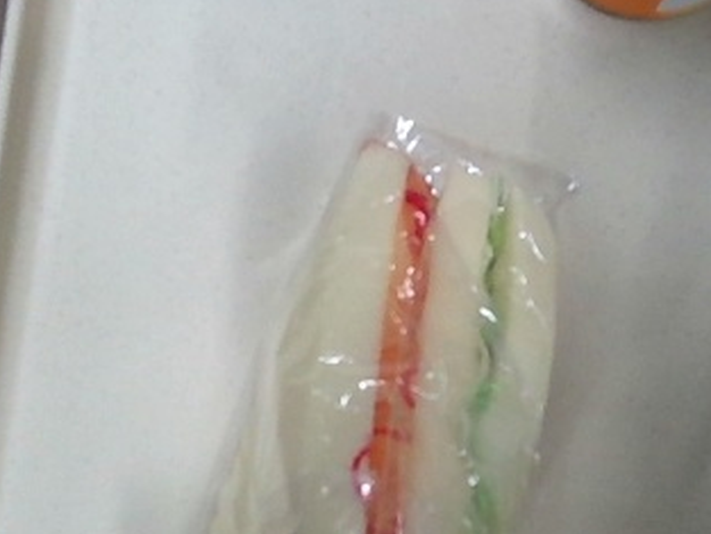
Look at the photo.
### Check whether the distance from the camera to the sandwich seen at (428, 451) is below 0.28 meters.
yep

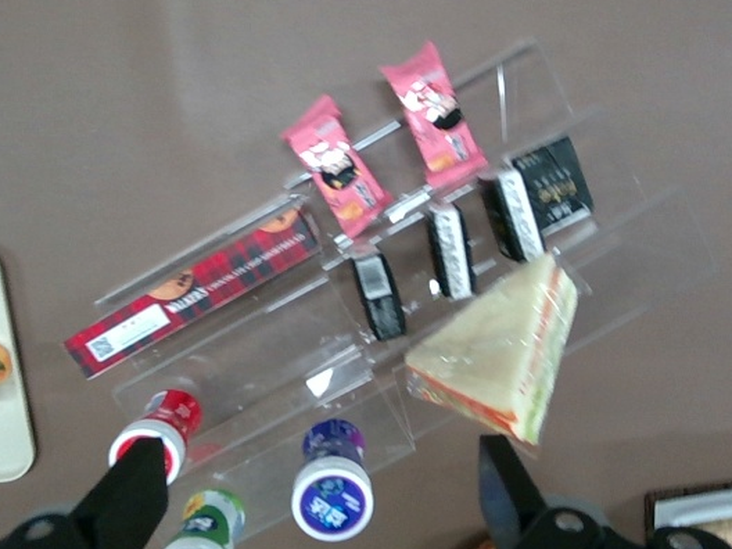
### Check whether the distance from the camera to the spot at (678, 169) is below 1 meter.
yep

